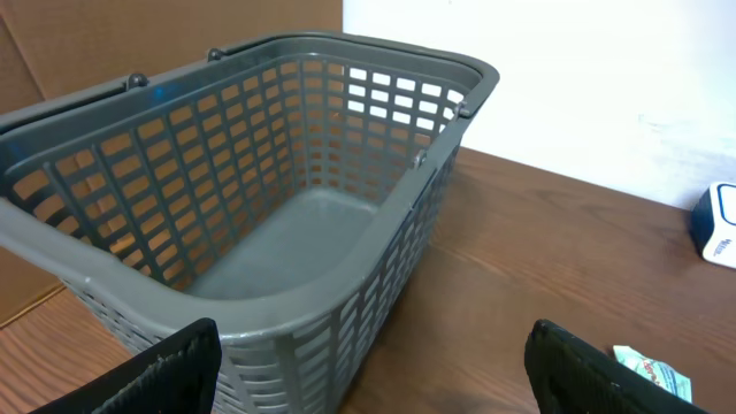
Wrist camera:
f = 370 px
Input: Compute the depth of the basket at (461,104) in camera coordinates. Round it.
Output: ~33 cm
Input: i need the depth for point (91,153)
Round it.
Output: ~31 cm
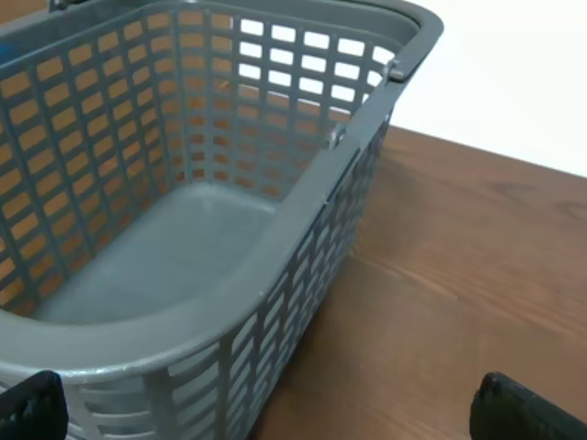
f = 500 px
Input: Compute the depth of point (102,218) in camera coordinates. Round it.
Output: ~52 cm
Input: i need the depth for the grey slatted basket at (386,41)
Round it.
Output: ~44 cm
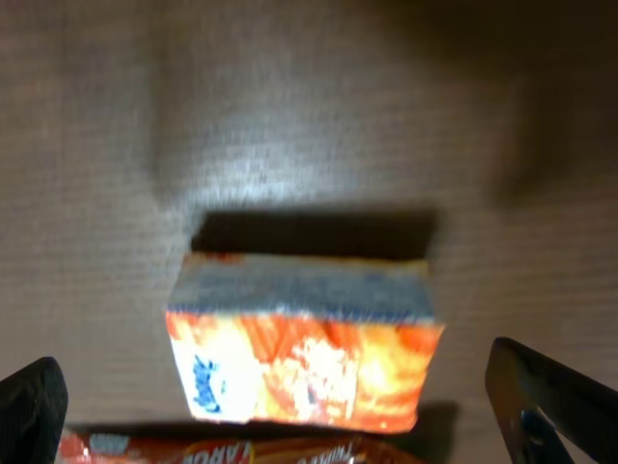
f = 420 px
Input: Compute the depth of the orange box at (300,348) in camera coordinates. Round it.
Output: ~11 cm
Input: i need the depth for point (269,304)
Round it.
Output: ~11 cm
